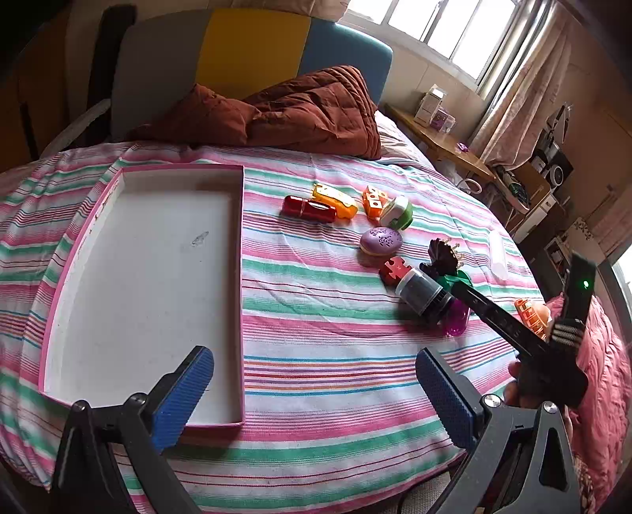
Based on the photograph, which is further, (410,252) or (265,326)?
(410,252)

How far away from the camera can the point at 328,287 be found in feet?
0.867

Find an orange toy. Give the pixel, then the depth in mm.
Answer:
(336, 200), 328 mm

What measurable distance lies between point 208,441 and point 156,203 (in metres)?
0.275

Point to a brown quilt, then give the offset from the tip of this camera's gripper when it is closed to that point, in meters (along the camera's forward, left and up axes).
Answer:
(296, 111), offset (0.254, 0.032, 0.350)

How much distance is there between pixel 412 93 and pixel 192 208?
4.678ft

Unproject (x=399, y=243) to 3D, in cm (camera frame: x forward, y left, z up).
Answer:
(32.0, -11.9, 4.6)

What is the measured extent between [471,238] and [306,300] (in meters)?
0.435

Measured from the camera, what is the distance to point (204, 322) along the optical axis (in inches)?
7.69

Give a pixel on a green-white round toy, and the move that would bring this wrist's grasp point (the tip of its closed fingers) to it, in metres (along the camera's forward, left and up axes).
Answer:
(399,214), offset (0.197, -0.124, 0.125)

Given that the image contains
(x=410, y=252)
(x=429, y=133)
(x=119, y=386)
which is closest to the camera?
(x=119, y=386)

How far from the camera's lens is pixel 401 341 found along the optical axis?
250 mm

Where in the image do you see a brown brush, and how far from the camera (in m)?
(444,253), 0.305 m

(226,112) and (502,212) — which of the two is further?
(502,212)

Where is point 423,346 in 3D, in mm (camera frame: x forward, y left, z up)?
(256, -129, -81)

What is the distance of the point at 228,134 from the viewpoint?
34.4 centimetres

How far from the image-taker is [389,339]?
248 millimetres

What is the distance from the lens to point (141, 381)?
0.486ft

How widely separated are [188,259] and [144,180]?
16.2 centimetres

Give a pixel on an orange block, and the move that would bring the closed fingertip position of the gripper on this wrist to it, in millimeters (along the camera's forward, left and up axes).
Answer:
[373,202], offset (235, -96, 153)

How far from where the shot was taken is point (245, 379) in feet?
0.591

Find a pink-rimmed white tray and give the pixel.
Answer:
[241,277]

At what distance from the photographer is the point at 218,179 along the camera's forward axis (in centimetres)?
29.3
